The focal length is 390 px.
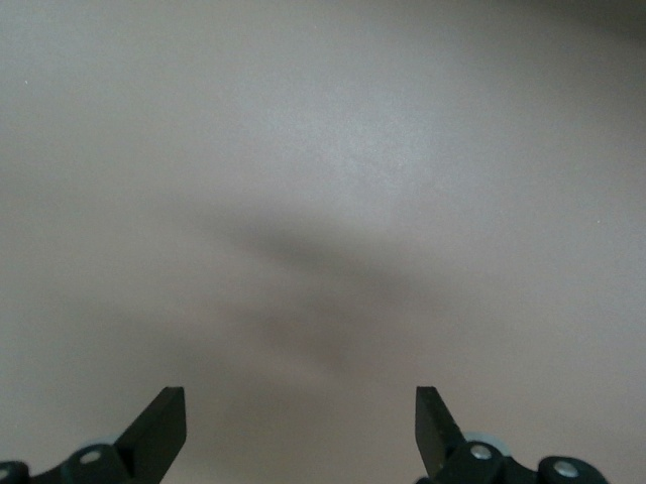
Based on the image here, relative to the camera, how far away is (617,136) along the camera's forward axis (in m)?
0.360

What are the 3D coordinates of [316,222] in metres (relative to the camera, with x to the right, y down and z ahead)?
(-0.010, -0.024, 0.387)

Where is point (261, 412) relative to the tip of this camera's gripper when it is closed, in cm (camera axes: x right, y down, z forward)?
(-5.9, 11.7, 25.4)

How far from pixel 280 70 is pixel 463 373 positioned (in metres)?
0.352

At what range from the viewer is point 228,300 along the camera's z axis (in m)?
0.402

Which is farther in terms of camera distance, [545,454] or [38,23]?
[545,454]

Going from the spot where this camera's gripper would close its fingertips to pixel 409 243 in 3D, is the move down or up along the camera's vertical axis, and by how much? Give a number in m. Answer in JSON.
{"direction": "up", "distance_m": 0.065}

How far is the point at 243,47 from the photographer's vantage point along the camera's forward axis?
0.367 metres

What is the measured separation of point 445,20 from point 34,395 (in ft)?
1.887

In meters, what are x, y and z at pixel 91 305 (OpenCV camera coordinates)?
(-0.249, 0.062, 0.411)

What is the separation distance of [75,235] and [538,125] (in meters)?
0.471

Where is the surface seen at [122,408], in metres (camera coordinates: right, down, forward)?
(-0.223, 0.179, 0.426)

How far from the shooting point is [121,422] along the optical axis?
429 mm

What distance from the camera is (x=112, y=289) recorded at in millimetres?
408

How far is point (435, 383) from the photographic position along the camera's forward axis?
0.404 metres

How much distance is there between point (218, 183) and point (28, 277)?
0.758 feet

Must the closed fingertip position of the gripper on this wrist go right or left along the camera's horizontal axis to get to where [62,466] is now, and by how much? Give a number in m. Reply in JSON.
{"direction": "left", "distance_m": 0.059}

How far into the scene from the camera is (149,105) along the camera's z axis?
1.243 feet

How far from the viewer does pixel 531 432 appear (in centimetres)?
40.6

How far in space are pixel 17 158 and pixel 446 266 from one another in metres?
0.445

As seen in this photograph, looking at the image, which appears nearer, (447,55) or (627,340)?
(447,55)

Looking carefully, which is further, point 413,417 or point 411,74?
point 413,417

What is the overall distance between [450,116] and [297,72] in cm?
15.0

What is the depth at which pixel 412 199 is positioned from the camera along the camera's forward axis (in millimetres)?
379

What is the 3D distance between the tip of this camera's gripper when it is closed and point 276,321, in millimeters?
243
